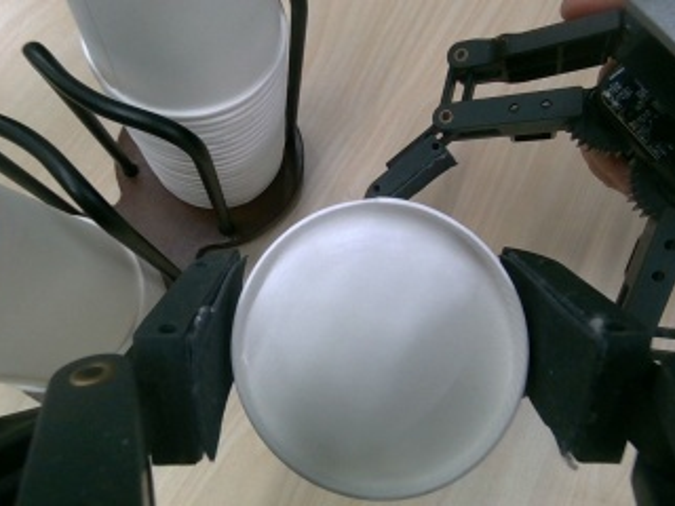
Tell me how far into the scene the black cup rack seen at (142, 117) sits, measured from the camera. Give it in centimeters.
14.0 centimeters
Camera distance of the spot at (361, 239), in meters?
0.087 meters
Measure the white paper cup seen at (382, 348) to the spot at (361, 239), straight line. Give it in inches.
0.8 inches
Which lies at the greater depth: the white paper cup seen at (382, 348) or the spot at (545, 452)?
the spot at (545, 452)
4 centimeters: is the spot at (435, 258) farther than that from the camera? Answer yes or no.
yes
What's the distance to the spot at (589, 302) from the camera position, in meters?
0.077 meters
